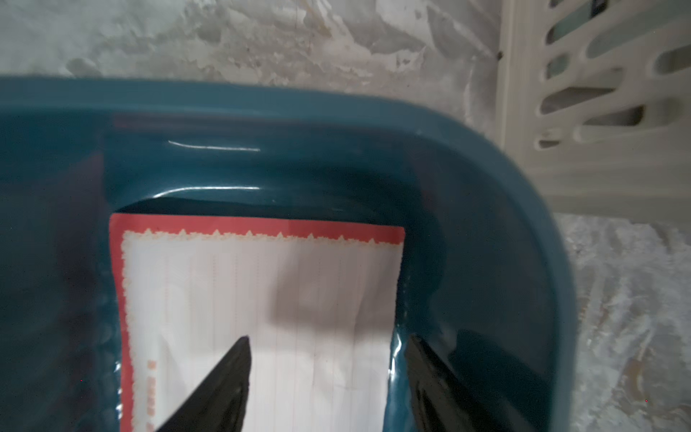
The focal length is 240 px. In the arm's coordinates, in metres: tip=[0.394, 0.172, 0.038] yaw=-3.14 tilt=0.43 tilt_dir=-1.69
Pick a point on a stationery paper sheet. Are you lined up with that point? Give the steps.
Stationery paper sheet: at (293, 284)
Where the gripper would land: (331, 332)
Offset right in the picture ~ -0.017 m
Offset up in the picture ~ 0.021 m
Picture right, in the arm's axes = (cos(yaw), sin(yaw)) = (cos(-3.14), sin(-3.14)) = (-1.000, -0.002)
Picture up, in the arm's axes = (-sin(yaw), cos(yaw)) = (0.002, -1.000)
Move = offset right * picture right + offset up * picture up = -0.017 * (-1.000, -0.002) + 0.021 * (0.002, -1.000) = (0.017, -0.021) m
Goal = tip + move = (0.394, 0.172) + (0.017, -0.021) = (0.411, 0.151) m
Distance to move = sqrt(0.017**2 + (-0.021)**2) = 0.027 m
Lined up (within 0.02 m)? 0.027 >= 0.02, so no
